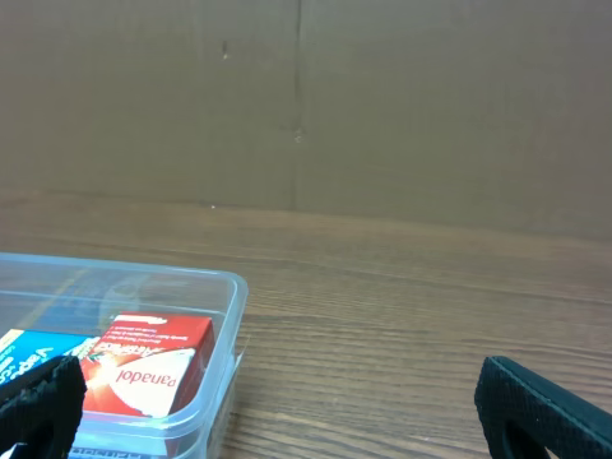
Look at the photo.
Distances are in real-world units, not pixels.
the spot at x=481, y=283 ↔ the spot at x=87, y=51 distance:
24.0 in
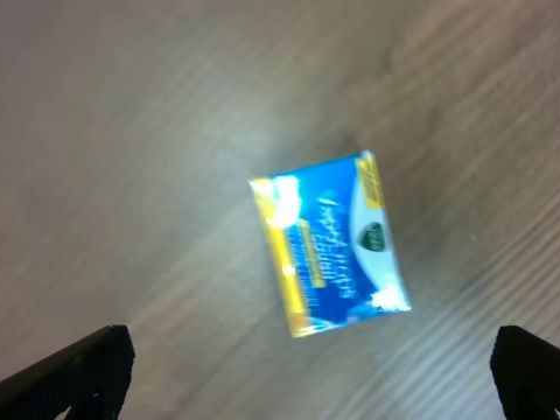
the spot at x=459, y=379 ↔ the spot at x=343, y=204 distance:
6.8 in
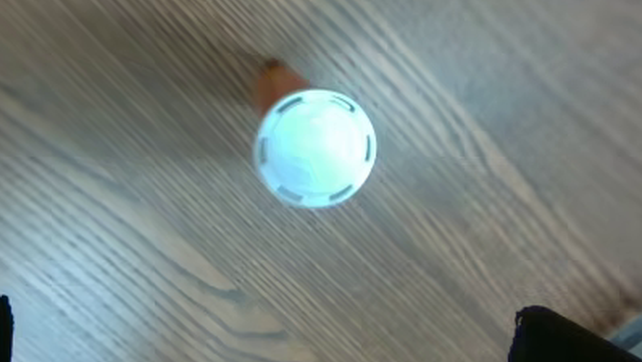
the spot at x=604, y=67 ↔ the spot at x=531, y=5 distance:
2.1 in
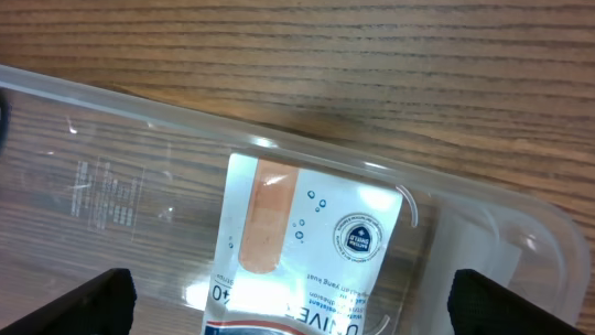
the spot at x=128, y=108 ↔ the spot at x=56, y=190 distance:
2.8 in
